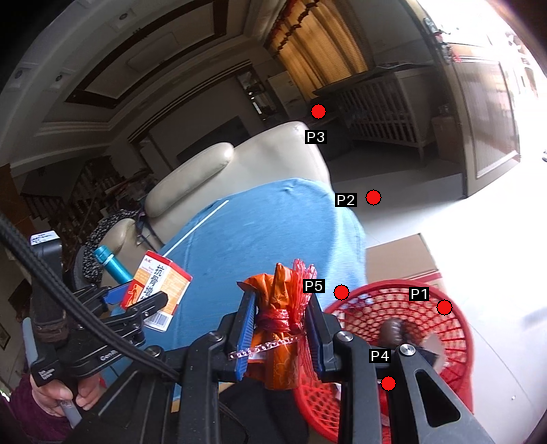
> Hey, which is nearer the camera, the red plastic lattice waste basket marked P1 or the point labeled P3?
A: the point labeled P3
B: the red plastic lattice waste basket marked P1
B
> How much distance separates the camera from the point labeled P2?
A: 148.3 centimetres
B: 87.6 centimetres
A
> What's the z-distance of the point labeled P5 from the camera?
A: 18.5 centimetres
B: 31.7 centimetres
B
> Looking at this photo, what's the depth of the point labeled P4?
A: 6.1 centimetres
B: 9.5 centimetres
A
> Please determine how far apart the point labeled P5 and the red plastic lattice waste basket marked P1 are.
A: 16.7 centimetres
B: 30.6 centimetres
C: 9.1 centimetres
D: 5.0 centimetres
A
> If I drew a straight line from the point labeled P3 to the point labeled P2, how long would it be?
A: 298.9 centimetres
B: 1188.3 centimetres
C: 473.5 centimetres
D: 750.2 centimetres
A
